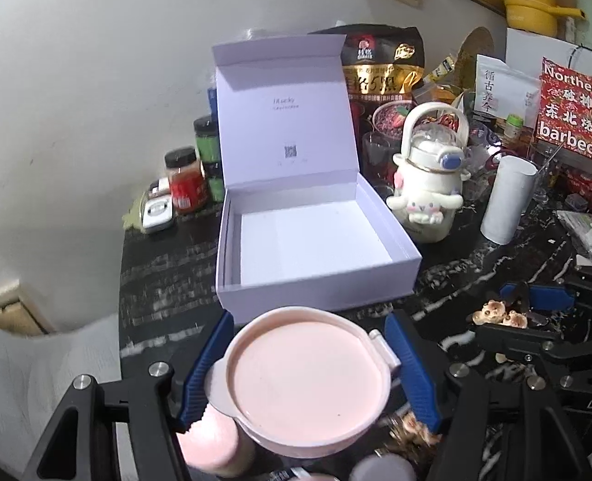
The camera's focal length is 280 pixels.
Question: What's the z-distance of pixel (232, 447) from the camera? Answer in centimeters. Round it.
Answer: 14

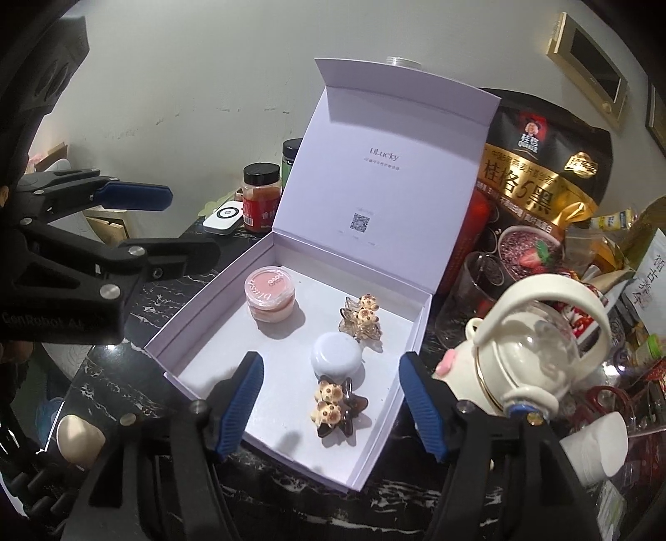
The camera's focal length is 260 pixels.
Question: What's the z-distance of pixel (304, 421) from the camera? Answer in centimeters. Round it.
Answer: 22

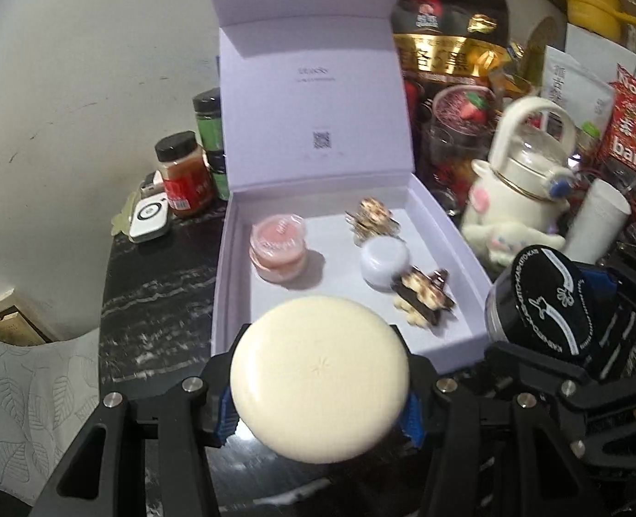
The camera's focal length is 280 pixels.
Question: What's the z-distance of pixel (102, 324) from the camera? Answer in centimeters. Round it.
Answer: 25

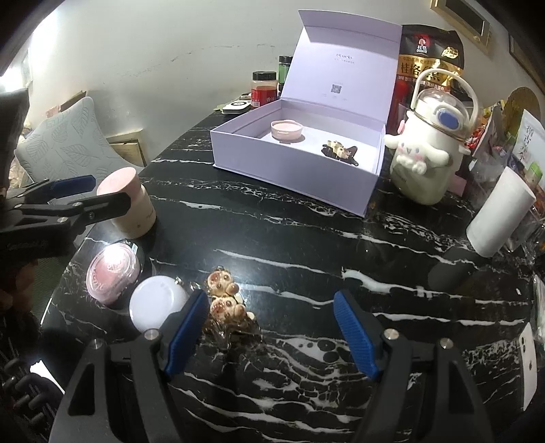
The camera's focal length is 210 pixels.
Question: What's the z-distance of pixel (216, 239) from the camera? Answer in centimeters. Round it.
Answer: 21

